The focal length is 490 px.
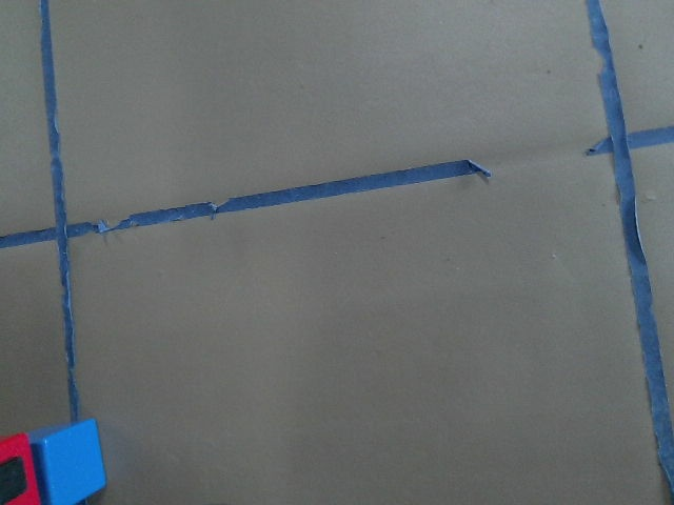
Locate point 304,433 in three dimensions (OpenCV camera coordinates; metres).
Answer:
(-0.023, 0.124, 0.328)

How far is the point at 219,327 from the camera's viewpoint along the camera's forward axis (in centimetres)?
34.4

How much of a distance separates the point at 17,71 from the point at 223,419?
1.055ft

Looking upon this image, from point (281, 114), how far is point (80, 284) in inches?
7.84

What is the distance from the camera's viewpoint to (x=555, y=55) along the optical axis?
309 millimetres

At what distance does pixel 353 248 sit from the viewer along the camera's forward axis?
32.8 cm

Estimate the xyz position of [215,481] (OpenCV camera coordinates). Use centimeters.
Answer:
(-8.6, 16.1, 33.9)

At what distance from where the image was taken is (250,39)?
0.35 meters

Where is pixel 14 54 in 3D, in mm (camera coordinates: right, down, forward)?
(-262, -160, 392)

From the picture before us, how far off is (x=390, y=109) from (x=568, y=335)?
0.18 meters

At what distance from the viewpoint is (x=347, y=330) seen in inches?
12.84

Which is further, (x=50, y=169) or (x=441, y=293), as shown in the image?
(x=50, y=169)

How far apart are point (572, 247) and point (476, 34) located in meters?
0.15

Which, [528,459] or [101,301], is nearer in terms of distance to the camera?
[528,459]

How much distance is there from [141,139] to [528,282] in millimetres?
292

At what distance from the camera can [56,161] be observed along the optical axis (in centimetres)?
37.8

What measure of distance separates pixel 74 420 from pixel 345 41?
13.39 inches

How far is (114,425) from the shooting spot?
0.36m

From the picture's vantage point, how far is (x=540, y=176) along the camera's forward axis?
307 mm

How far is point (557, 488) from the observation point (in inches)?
11.63

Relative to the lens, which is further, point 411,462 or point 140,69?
point 140,69
